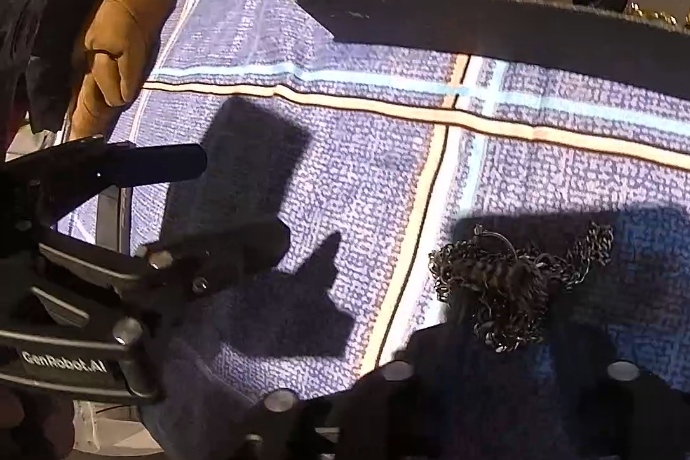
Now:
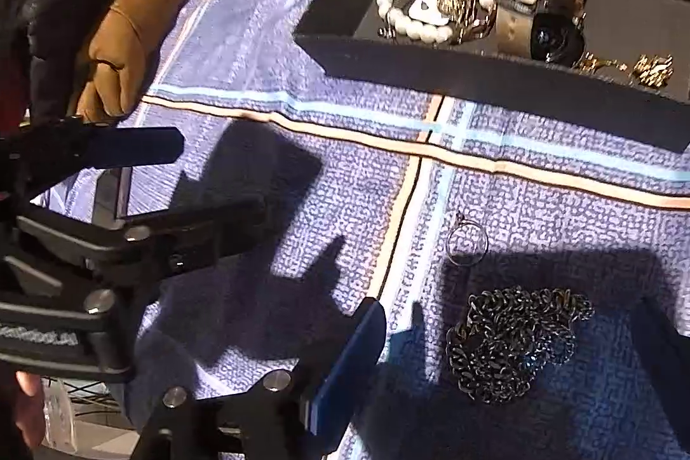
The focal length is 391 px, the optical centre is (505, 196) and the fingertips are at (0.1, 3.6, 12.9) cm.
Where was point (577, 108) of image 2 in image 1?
[626, 64]
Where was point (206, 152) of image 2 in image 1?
[208, 134]
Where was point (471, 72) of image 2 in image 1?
[503, 24]
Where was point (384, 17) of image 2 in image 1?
out of view
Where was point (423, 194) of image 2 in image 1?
[452, 168]
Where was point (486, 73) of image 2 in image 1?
[521, 23]
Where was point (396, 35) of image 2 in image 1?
out of view
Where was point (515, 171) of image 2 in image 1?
[559, 139]
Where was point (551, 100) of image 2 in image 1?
[597, 54]
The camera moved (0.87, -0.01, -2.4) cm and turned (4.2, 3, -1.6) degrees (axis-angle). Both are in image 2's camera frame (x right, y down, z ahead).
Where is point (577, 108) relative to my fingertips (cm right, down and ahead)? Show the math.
Same point in image 1: (626, 64)
Lens distortion: too large to triangulate
Depth ≈ 15.9 cm
Right of the camera = (x − centre x) × depth / focal length = (577 − 505) × 15.9 / 391 = 2.9 cm
Down from the camera = (y − centre y) × depth / focal length = (108 − 196) × 15.9 / 391 = -3.6 cm
Offset = (right, down, depth) − fingertips = (2.9, -3.6, 15.9) − (0.1, 3.6, 12.9) = (2.8, -7.2, 3.0) cm
Is that point where the fingertips would close? no
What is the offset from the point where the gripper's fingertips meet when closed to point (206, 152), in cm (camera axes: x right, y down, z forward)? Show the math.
Same point in image 1: (208, 134)
Lens distortion: too large to triangulate
Depth ≈ 20.4 cm
Right of the camera ≈ -20.0 cm
Down from the camera ≈ -3.0 cm
Offset = (right, down, depth) − fingertips = (-20.0, -3.0, 20.4) − (0.1, 3.6, 12.9) = (-20.1, -6.6, 7.5) cm
Is that point where the fingertips would close? no
